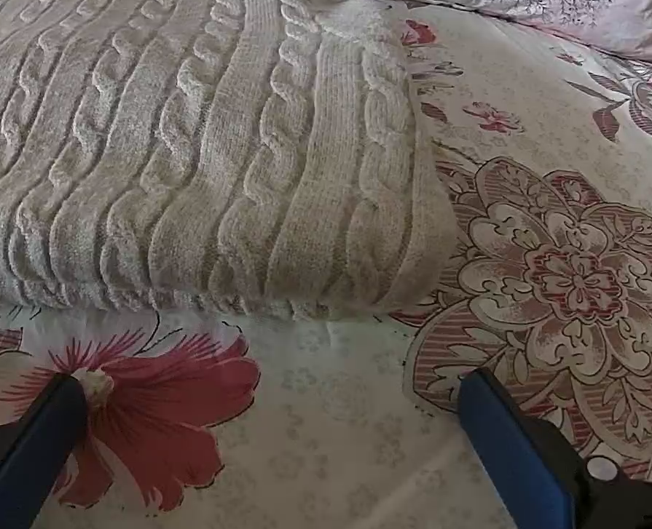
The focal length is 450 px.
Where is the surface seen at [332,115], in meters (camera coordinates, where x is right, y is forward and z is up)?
(0.002, 0.115, 0.039)

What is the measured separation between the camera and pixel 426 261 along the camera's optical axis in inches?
3.72

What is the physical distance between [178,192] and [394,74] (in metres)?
0.071

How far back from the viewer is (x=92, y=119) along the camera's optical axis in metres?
0.112

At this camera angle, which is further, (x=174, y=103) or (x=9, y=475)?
(x=174, y=103)

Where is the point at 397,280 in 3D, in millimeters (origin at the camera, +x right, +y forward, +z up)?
(15, 95, -3)

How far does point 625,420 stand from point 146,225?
14.6cm

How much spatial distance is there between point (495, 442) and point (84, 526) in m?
0.097

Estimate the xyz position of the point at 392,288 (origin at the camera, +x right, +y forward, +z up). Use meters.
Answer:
(0.014, 0.096, -0.005)

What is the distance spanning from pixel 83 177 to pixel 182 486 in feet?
0.267

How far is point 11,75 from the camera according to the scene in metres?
0.113

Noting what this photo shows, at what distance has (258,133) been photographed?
111 millimetres

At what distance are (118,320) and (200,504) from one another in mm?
58

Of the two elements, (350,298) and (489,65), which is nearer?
(350,298)

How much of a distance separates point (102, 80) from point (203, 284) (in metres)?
0.076

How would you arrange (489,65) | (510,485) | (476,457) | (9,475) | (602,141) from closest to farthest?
(9,475) < (510,485) < (476,457) < (602,141) < (489,65)

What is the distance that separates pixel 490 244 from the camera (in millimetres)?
148

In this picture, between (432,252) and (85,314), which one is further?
(85,314)

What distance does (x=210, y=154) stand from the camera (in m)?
0.107

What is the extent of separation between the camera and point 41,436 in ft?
0.249

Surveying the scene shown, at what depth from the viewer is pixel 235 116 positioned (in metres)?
0.114

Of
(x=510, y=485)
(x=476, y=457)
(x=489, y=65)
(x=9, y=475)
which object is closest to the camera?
(x=9, y=475)

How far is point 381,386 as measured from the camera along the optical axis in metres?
0.113
